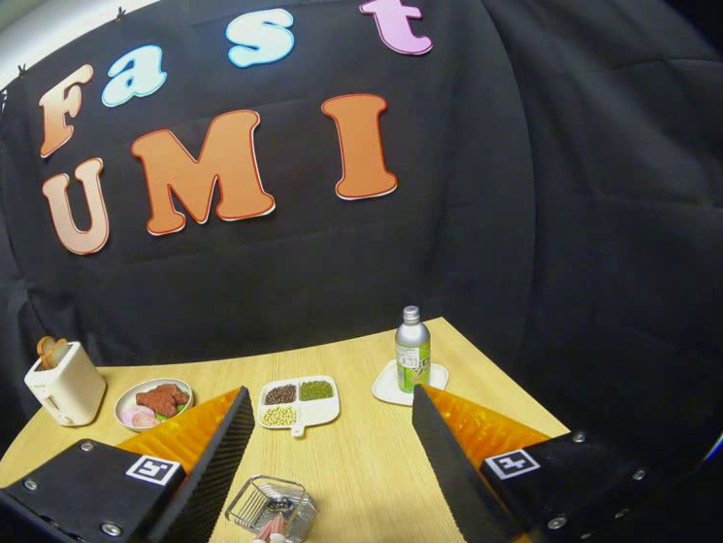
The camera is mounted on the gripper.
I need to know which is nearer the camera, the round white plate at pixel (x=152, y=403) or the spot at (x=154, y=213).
the round white plate at pixel (x=152, y=403)
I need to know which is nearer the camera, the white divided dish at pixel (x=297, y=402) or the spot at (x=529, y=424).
the spot at (x=529, y=424)
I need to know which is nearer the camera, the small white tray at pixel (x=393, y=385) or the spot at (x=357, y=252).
the small white tray at pixel (x=393, y=385)
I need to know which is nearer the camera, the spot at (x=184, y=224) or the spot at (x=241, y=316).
the spot at (x=184, y=224)
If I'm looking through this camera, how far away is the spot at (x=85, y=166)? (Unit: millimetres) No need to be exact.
574 millimetres
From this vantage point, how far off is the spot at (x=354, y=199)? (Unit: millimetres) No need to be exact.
756 millimetres
